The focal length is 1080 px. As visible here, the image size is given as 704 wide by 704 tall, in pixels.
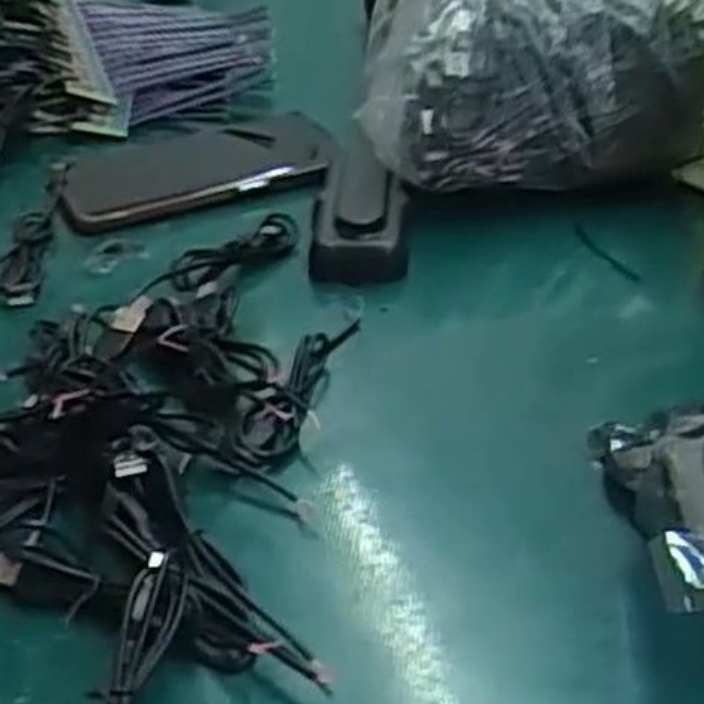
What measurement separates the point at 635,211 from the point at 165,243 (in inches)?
10.07

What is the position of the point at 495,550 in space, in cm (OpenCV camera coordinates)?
(5.3, 7.4, 40.1)

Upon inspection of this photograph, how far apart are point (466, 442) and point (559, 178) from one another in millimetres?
193

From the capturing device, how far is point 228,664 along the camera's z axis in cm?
36.1

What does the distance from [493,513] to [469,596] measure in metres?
0.04

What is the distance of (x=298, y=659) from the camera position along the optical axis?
13.96 inches

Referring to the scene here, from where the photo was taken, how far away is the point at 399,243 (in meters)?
0.54

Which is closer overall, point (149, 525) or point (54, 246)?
point (149, 525)

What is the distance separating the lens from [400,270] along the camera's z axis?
0.55 metres

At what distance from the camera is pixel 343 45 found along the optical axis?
1.17 metres

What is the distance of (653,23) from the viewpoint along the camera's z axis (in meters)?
0.56

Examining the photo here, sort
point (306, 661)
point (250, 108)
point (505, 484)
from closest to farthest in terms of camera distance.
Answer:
point (306, 661) < point (505, 484) < point (250, 108)

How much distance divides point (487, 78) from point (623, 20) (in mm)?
78

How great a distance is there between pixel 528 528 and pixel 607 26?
287 millimetres

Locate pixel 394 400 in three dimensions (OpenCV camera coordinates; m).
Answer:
(0.019, 0.022, 0.484)

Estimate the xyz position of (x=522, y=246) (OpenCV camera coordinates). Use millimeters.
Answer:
(92, -57, 591)

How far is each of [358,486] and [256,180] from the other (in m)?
0.24

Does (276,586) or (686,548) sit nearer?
(686,548)

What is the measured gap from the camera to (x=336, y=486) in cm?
42.9

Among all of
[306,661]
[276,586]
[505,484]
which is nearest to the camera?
[306,661]

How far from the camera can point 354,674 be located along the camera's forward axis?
0.36 metres

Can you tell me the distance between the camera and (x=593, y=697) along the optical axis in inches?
13.91

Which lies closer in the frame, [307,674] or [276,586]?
[307,674]
